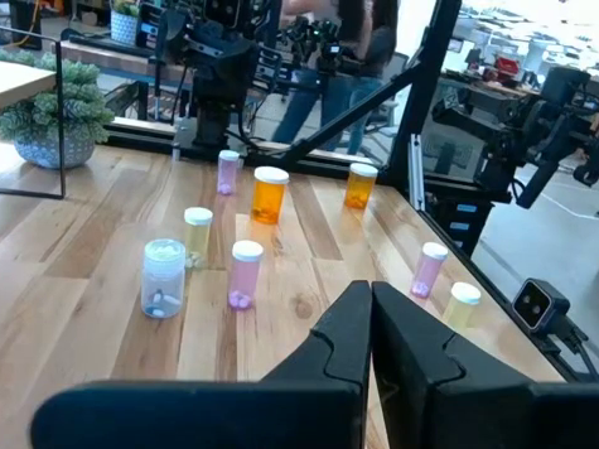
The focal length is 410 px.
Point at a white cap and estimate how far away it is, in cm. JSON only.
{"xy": [249, 251], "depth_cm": 37.0}
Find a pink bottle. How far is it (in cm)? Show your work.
Location: (433, 251)
Edge pixels: (420, 297), (437, 244)
Apparent size = √((437 - 420)² + (297 - 244)²) = 56 px
Actual size ≈ 6.8 cm
Distance from the camera = focal length × actual size / apparent size = 410 × 6.8 / 56 = 49.8 cm
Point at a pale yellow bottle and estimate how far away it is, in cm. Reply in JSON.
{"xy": [458, 315], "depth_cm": 40.3}
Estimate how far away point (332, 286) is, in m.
0.464
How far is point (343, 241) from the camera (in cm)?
57.1
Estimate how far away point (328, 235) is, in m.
0.581
